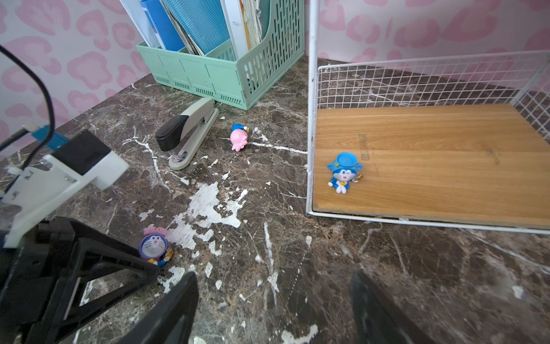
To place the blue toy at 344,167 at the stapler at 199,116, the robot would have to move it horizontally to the left in the image.
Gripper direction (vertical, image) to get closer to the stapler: up.
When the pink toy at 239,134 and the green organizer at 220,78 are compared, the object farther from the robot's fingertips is the green organizer.
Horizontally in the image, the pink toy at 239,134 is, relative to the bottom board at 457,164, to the left.
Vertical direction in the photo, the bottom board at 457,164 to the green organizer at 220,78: up.
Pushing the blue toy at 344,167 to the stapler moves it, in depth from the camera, farther
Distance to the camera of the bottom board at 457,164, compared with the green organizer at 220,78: closer.
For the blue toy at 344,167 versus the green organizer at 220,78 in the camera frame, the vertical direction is down.
